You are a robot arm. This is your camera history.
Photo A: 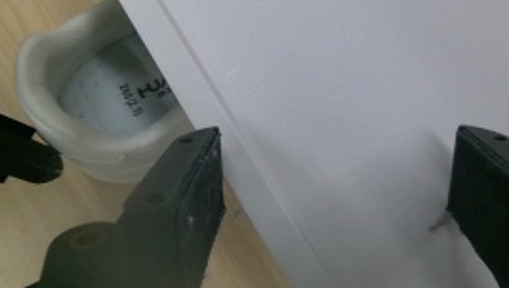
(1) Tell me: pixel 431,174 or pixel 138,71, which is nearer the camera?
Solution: pixel 431,174
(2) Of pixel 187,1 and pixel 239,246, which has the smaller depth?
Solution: pixel 187,1
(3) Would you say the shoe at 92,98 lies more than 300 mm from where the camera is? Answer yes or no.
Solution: no
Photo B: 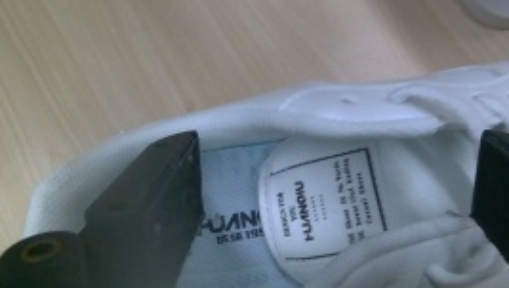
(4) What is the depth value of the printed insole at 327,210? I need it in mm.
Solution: 146
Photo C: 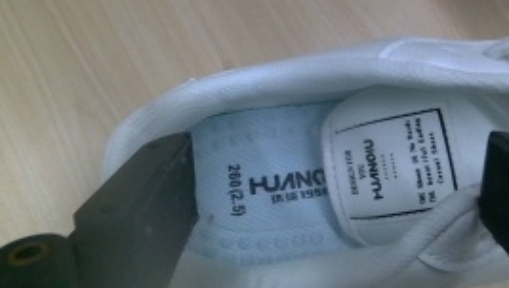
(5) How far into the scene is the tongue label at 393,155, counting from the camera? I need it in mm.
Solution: 141
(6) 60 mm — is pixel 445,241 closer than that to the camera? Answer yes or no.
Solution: no
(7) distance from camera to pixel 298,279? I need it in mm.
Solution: 127
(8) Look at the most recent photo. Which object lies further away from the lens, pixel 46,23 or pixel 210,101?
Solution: pixel 46,23
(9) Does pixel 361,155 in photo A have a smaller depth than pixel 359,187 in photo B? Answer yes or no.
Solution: yes
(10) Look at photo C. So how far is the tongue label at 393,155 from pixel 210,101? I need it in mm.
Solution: 65
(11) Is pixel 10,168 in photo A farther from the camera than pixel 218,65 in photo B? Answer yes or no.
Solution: no
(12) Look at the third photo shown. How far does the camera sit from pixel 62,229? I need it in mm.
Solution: 225
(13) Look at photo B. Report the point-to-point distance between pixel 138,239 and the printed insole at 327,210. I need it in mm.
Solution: 88
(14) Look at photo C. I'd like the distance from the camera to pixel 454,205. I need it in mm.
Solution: 88
